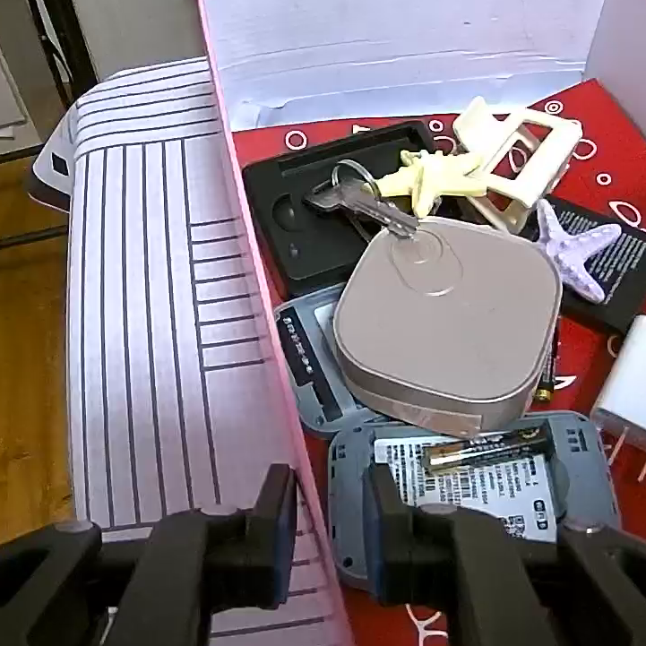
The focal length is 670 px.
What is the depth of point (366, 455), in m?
0.225
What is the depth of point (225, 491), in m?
0.230
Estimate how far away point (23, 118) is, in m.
1.182
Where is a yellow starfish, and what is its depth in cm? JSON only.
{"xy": [429, 176], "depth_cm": 25.5}
